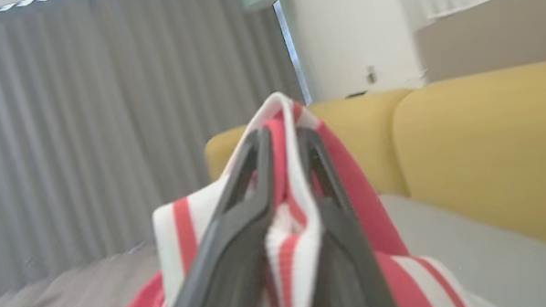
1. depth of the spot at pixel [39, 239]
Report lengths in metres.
3.376 m.
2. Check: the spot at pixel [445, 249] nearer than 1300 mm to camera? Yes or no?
Yes.
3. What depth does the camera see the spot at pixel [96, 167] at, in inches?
134.9 in.
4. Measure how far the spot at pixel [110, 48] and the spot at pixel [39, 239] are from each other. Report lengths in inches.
59.8 in.
